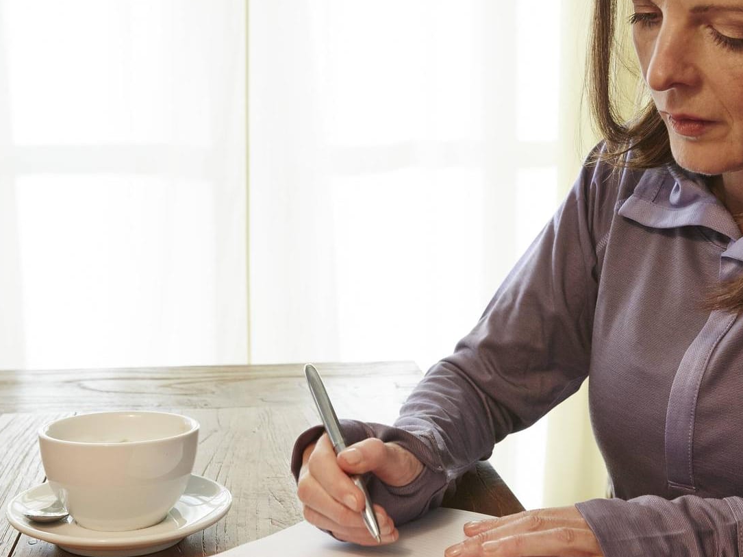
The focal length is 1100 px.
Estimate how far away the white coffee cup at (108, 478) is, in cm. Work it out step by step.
Opposite edges: (39, 447), (198, 447)
Real span across the view ≈ 12.1 cm
Span in pixels = 198 − 39 = 159 px
Distance = focal length × real span / span in pixels = 1100 × 12.1 / 159 = 83.7 cm
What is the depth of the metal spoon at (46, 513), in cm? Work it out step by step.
Opposite edges: (24, 517), (65, 507)
Real span across the view ≈ 3.3 cm
Span in pixels = √((65 − 24)² + (517 − 507)²) = 42 px
Distance = focal length × real span / span in pixels = 1100 × 3.3 / 42 = 86.4 cm
